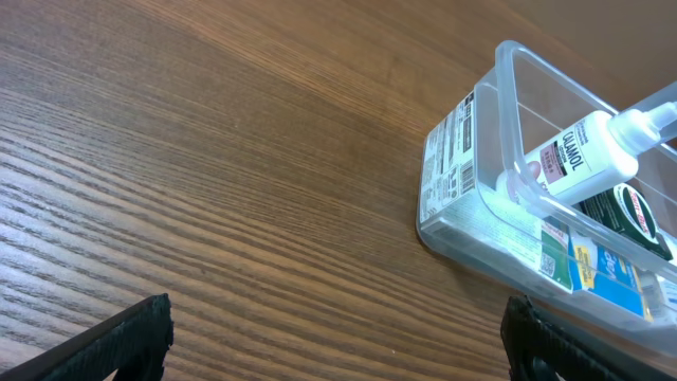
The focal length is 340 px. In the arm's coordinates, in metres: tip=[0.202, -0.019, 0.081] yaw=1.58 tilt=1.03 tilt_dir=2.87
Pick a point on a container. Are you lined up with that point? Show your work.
Container: pixel (497, 212)
Where the gripper would land if lowered vertically: (255, 343)
Error right in the image ≈ 0.135 m
Error up in the image ≈ 0.080 m
Image right, in the arm's axes = (cos(yaw), sin(yaw)) = (cos(1.58), sin(1.58)) = (-0.009, 1.000)
Image up, in the arm's axes = (-sin(yaw), cos(yaw)) = (-1.000, -0.009)
Move = error right × image right + error up × image up = 0.135 × (-0.009, 1.000) + 0.080 × (-1.000, -0.009) = (-0.081, 0.134) m
Goal = tip + move = (0.202, -0.019) + (-0.081, 0.134) = (0.121, 0.115) m
Distance to move = √((-0.081)² + 0.134²) = 0.157 m
Lined up (within 0.02 m)? 0.157 ≥ 0.02, so no
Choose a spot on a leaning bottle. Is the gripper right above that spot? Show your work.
Leaning bottle: pixel (577, 159)
Where the gripper would land if lowered vertically: (255, 343)
Error right in the image ≈ 0.191 m
Error up in the image ≈ 0.120 m
Image right, in the arm's axes = (cos(yaw), sin(yaw)) = (cos(1.58), sin(1.58)) = (-0.009, 1.000)
Image up, in the arm's axes = (-sin(yaw), cos(yaw)) = (-1.000, -0.009)
Move = error right × image right + error up × image up = 0.191 × (-0.009, 1.000) + 0.120 × (-1.000, -0.009) = (-0.122, 0.190) m
Goal = tip + move = (0.202, -0.019) + (-0.122, 0.190) = (0.080, 0.171) m
Distance to move = √((-0.122)² + 0.190²) = 0.226 m
Lined up (within 0.02 m)? 0.226 ≥ 0.02, so no
